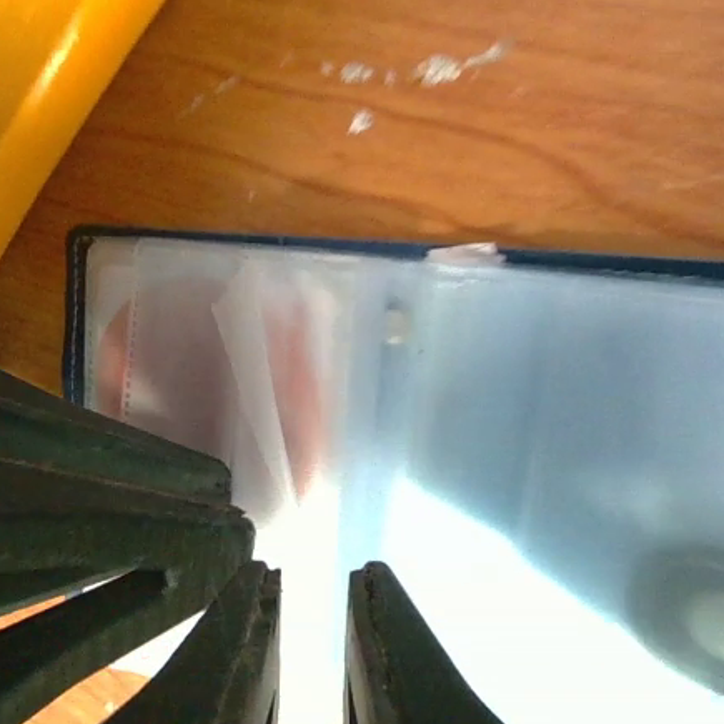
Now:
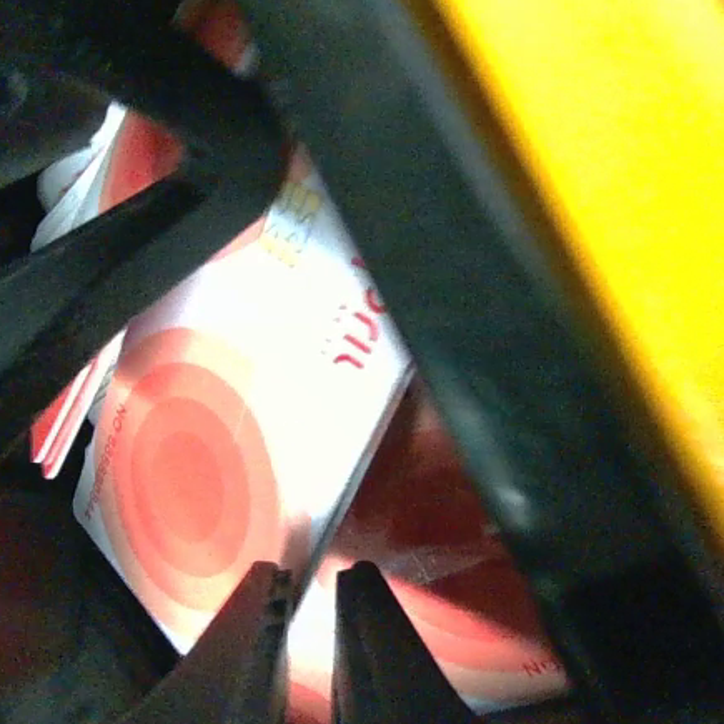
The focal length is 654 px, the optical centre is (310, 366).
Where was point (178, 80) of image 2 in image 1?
moved
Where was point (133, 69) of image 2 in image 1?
moved
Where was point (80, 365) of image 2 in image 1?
moved
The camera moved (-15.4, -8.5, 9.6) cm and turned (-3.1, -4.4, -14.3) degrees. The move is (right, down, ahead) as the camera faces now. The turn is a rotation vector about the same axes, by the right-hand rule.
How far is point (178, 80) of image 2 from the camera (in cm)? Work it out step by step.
In image 1: it moved, so can't triangulate
Depth ≈ 7.0 cm
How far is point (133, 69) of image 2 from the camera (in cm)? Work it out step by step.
In image 1: it moved, so can't triangulate
Depth ≈ 6.4 cm
